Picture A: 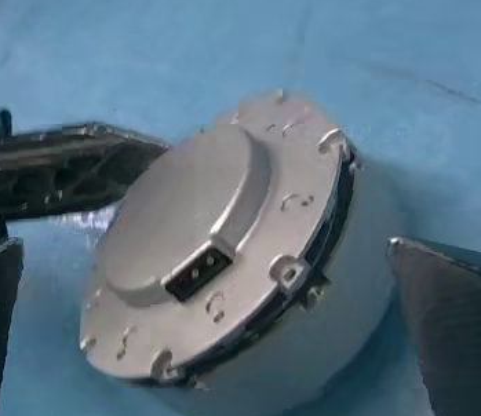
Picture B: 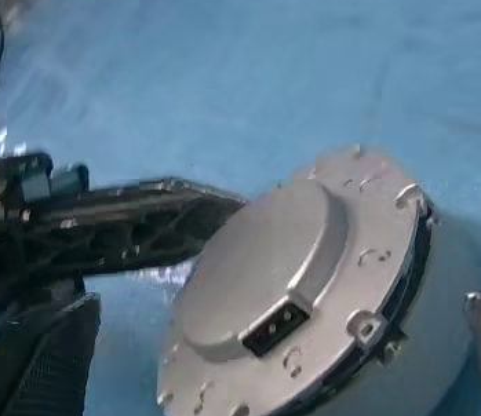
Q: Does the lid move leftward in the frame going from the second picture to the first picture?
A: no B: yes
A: B
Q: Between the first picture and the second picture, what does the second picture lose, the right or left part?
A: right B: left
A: A
